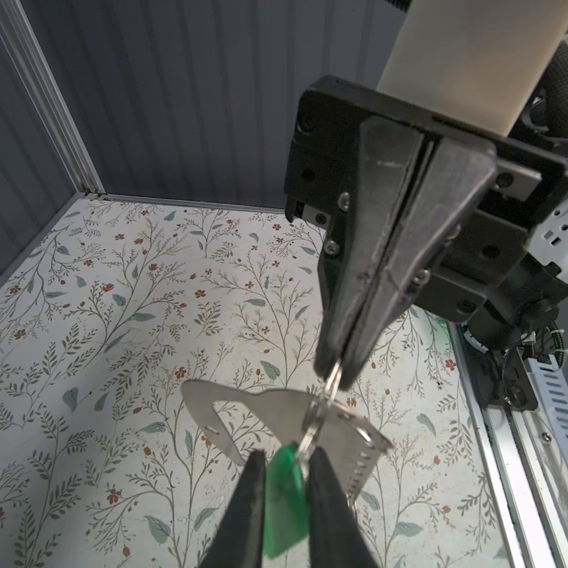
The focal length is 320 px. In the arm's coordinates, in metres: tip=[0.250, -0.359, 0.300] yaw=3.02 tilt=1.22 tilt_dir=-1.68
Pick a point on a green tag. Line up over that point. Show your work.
Green tag: at (285, 491)
Where the gripper would land: (282, 468)
Error right in the image ≈ 0.001 m
Error up in the image ≈ -0.007 m
Image right, in the arm's axes = (cos(yaw), sin(yaw)) = (cos(3.02), sin(3.02)) = (-0.993, 0.121)
Image up, in the arm's axes = (-sin(yaw), cos(yaw)) = (-0.121, -0.993)
Move = error right * image right + error up * image up = 0.001 * (-0.993, 0.121) + (-0.007) * (-0.121, -0.993) = (0.000, 0.007) m
New position = tip + move = (0.250, -0.359) + (0.000, 0.007) = (0.250, -0.352) m
Length of the move = sqrt(0.000^2 + 0.007^2) = 0.007 m
Lined up before the move (within 0.02 m)? 0.007 < 0.02, so yes
